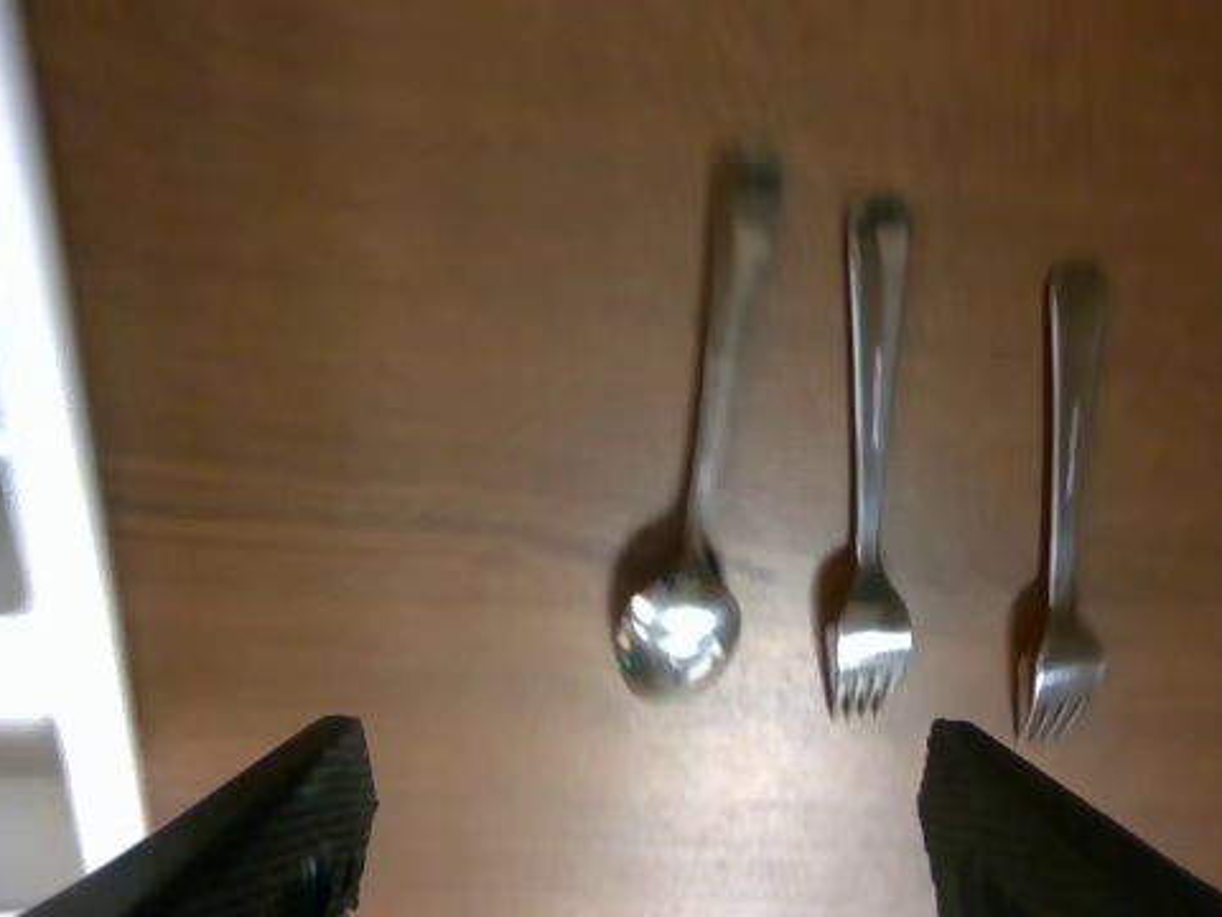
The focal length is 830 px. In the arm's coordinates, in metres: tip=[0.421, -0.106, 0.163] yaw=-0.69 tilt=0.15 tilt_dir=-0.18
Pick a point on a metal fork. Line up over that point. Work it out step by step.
Metal fork: at (1060, 676)
Where the gripper would land: (566, 375)
Error right in the image ≈ 0.179 m
Error up in the image ≈ -0.117 m
Image right, in the arm's axes = (cos(yaw), sin(yaw)) = (cos(-0.69), sin(-0.69)) = (0.771, -0.637)
Image up, in the arm's axes = (-sin(yaw), cos(yaw)) = (0.637, 0.771)
Move = error right · image right + error up · image up = 0.179 · (0.771, -0.637) + (-0.117) · (0.637, 0.771) = (0.063, -0.204) m
Goal = tip + move = (0.421, -0.106) + (0.063, -0.204) = (0.484, -0.310) m
Length of the move = √(0.063² + (-0.204)²) = 0.214 m
Lined up before the move (within 0.02 m)? 0.214 ≥ 0.02, so no
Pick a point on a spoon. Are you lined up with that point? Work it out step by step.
Spoon: at (681, 615)
Where the gripper would land: (566, 375)
Error right in the image ≈ 0.036 m
Error up in the image ≈ -0.082 m
Image right, in the arm's axes = (cos(yaw), sin(yaw)) = (cos(-0.69), sin(-0.69)) = (0.771, -0.637)
Image up, in the arm's axes = (-sin(yaw), cos(yaw)) = (0.637, 0.771)
Move = error right · image right + error up · image up = 0.036 · (0.771, -0.637) + (-0.082) · (0.637, 0.771) = (-0.024, -0.086) m
Goal = tip + move = (0.421, -0.106) + (-0.024, -0.086) = (0.397, -0.192) m
Length of the move = √((-0.024)² + (-0.086)²) = 0.089 m
Lined up (within 0.02 m)? 0.089 ≥ 0.02, so no
